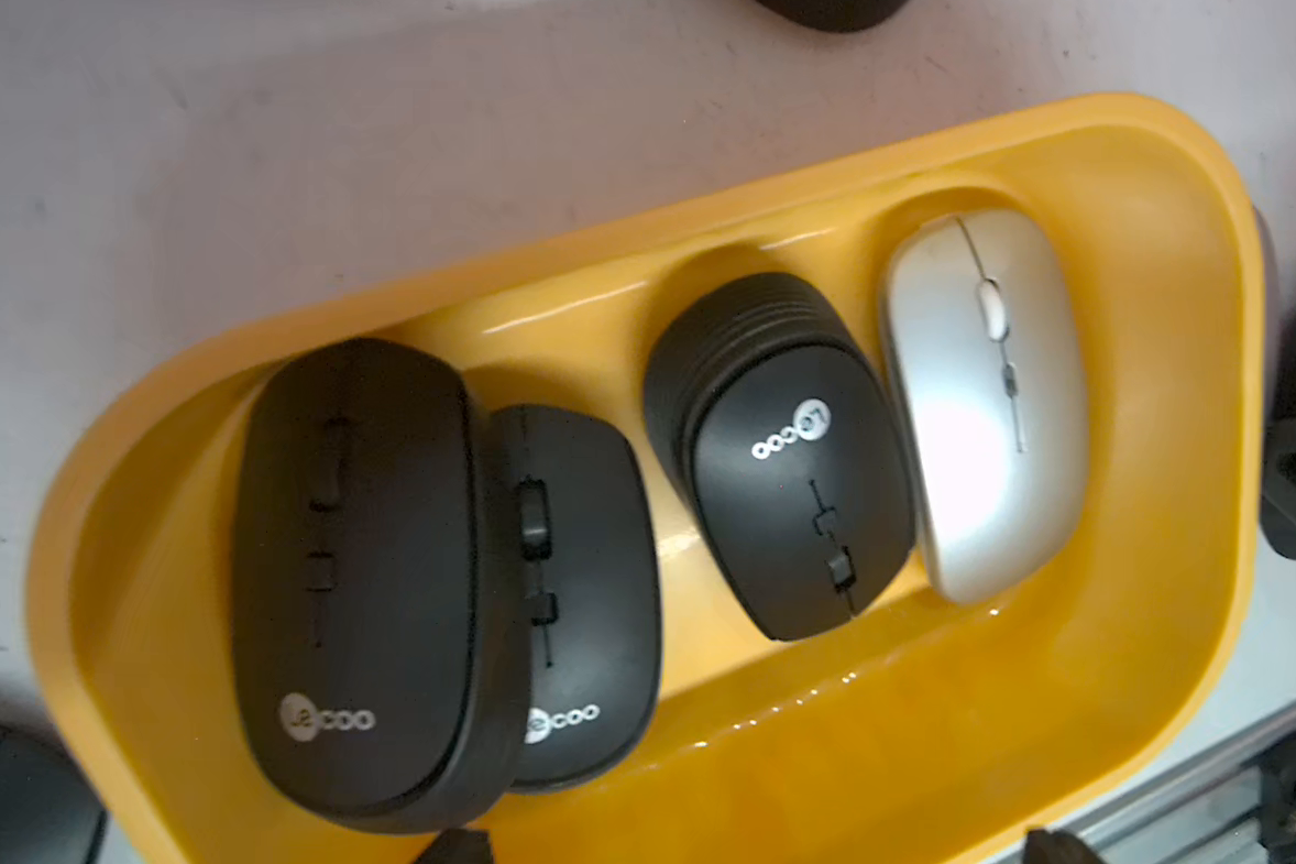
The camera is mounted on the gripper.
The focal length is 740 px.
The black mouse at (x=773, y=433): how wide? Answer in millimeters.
55 millimeters
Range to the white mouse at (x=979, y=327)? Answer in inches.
7.7 inches
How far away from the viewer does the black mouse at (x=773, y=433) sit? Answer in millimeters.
174 millimeters
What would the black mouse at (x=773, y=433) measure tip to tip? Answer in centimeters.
9.2 centimeters
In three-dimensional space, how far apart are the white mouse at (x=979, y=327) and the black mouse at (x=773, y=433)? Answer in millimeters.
64 millimeters
